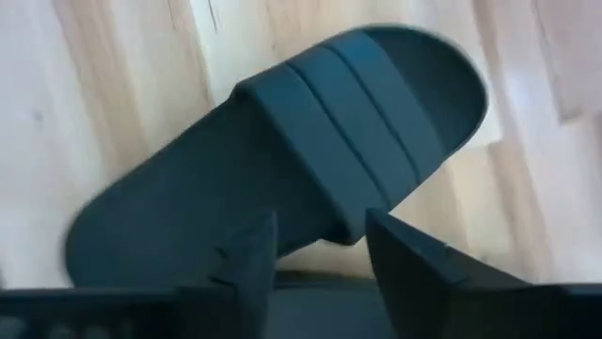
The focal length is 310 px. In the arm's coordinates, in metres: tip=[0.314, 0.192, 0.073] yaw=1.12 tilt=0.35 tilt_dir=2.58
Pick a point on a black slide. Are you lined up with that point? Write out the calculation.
Black slide: pixel (333, 131)
Spot straight below the gripper: (317, 206)
Error right in the image ≈ 0.008 m
Error up in the image ≈ 0.037 m
Image right, in the arm's axes = (cos(yaw), sin(yaw)) = (cos(1.12), sin(1.12)) = (0.436, 0.900)
Image up, in the arm's axes = (-sin(yaw), cos(yaw)) = (-0.900, 0.436)
Move = error right · image right + error up · image up = 0.008 · (0.436, 0.900) + 0.037 · (-0.900, 0.436) = (-0.030, 0.023) m
Goal = tip + move = (0.314, 0.192) + (-0.030, 0.023) = (0.284, 0.215) m
Length of the move = √((-0.030)² + 0.023²) = 0.038 m
Lined up (within 0.02 m)? 0.038 ≥ 0.02, so no
